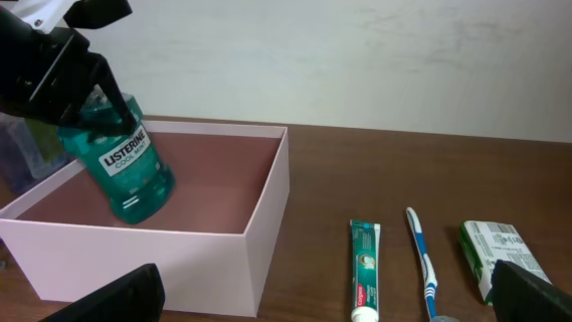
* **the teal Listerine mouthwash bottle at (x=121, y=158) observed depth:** 12.9 inches
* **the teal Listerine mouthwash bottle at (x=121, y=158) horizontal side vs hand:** left
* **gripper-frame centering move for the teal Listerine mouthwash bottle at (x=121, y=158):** 7.9 inches to the left / 2.4 inches down
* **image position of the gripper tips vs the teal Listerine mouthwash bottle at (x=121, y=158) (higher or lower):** lower
